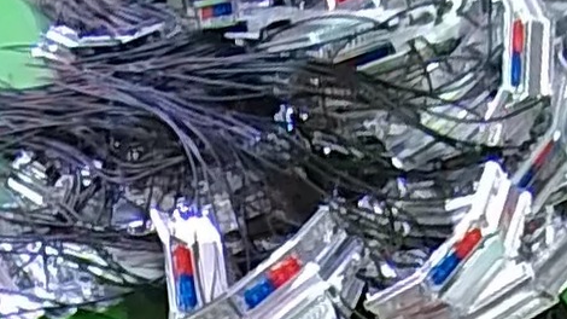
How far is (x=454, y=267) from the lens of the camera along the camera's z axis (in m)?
0.409

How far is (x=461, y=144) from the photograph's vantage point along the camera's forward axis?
45.0 cm

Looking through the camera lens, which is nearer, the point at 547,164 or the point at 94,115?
the point at 547,164

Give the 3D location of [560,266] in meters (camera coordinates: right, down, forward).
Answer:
(0.138, 0.054, 0.435)

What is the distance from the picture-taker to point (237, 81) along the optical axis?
47.4 cm

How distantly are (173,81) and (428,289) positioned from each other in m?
0.205

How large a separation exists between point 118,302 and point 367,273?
13.0 centimetres

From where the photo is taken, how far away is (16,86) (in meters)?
0.620

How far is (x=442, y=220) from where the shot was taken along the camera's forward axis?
0.458 m

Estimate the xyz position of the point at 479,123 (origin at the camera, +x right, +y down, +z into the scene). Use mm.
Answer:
(100, -18, 444)

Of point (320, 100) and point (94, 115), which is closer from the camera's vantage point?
point (320, 100)

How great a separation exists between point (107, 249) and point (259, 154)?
0.330ft

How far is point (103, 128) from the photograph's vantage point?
0.500 m

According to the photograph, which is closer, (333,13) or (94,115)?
(333,13)

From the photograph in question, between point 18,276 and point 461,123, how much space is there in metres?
0.254

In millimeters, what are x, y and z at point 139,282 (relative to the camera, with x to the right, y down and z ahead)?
(-77, 66, 434)

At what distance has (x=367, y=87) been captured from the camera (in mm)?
447

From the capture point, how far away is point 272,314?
0.396 meters

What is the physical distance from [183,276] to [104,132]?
0.421ft

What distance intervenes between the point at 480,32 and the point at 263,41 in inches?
4.58

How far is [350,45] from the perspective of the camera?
1.475 feet
